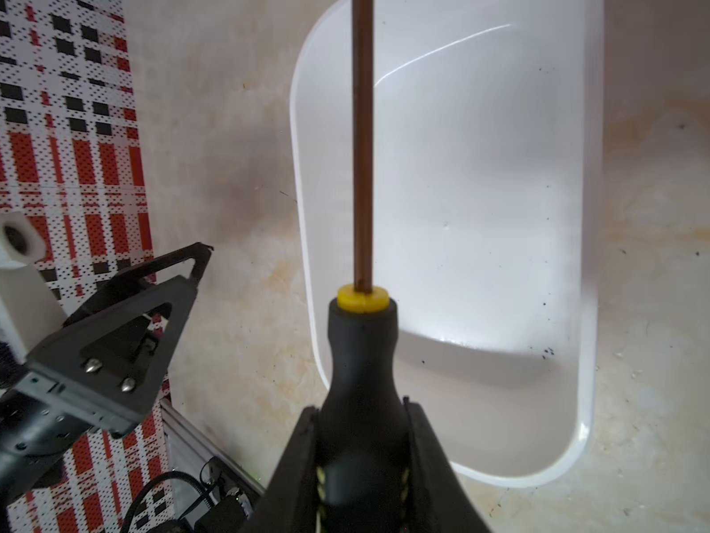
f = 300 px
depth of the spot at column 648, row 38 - 5 in
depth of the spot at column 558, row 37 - 6 in
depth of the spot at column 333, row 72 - 7 in
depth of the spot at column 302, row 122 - 8 in
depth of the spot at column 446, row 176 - 8 in
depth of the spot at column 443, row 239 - 8 in
